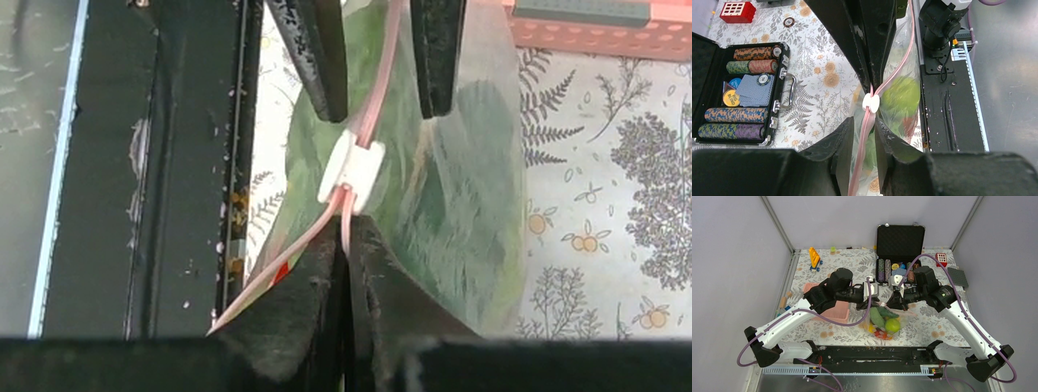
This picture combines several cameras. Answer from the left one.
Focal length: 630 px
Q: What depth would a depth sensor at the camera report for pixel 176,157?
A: About 45.3 cm
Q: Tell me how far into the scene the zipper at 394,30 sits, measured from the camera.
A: About 14.1 cm
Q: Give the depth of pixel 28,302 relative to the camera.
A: About 43.6 cm
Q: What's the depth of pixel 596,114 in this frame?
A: About 43.7 cm
